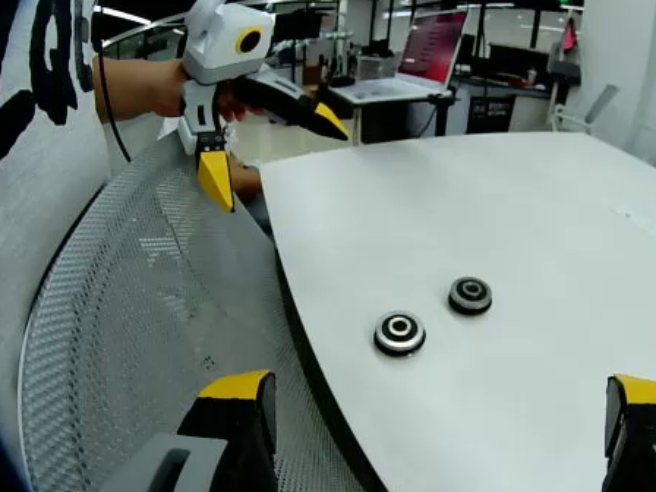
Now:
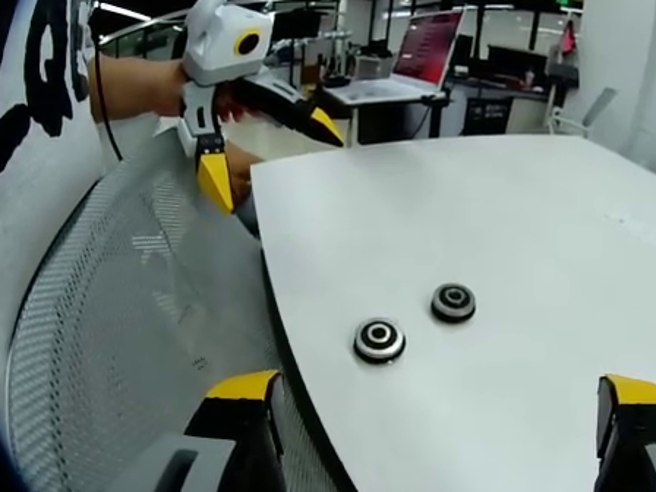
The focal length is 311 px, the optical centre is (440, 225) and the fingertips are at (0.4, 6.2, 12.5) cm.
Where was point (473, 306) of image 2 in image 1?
[490, 299]
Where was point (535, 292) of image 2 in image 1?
[547, 286]
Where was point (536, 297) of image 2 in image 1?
[549, 291]
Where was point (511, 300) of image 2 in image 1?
[524, 295]
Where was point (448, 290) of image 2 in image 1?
[465, 283]
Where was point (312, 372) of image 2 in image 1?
[331, 367]
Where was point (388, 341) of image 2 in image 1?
[409, 334]
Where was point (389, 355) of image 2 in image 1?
[409, 348]
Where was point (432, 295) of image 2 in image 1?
[450, 288]
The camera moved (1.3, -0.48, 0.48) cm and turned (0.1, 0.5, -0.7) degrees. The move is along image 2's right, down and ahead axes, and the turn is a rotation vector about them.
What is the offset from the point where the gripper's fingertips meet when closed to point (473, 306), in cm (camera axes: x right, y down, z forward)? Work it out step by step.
In image 1: (490, 299)
Lens distortion: too large to triangulate
Estimated depth ≈ 29.3 cm
Right of the camera ≈ 3.2 cm
Down from the camera ≈ 7.8 cm
Offset = (right, down, depth) − fingertips = (3.2, 7.8, 29.3) − (0.4, 6.2, 12.5) = (2.8, 1.6, 16.8) cm
Would closing now pinch that exact spot? no
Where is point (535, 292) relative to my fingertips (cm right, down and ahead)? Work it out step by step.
In image 1: (547, 286)
Lens distortion: small
Without the rotation = (547, 286) rotated by (-0.1, -0.5, 0.7) degrees = (543, 288)
Parallax in x = 543 − 535 = 8 px, too small to triangulate
Estimated depth ≈ 34.5 cm
Right of the camera ≈ 11.0 cm
Down from the camera ≈ 7.7 cm
Offset = (right, down, depth) − fingertips = (11.0, 7.7, 34.5) − (0.4, 6.2, 12.5) = (10.6, 1.5, 22.0) cm
Would closing now pinch that exact spot? no
